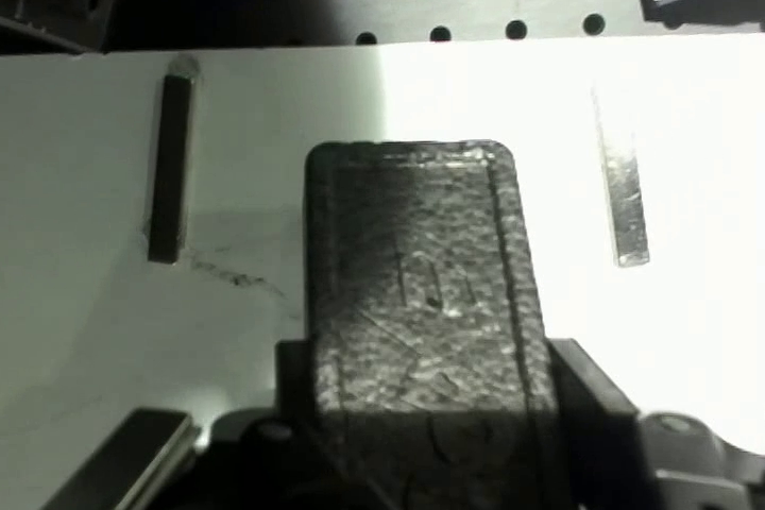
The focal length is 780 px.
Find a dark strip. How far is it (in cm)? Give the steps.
Location: (176, 91)
Edges: (164, 262), (176, 75)
Size in pixels = √((176 - 164)² + (262 - 75)²) = 187 px
Physical size ≈ 5.9 cm
Distance from the camera = focal length · physical size / size in pixels = 780 · 5.9 / 187 = 24.6 cm
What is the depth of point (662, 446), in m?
0.120
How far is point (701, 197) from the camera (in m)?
0.228
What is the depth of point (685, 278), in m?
0.231
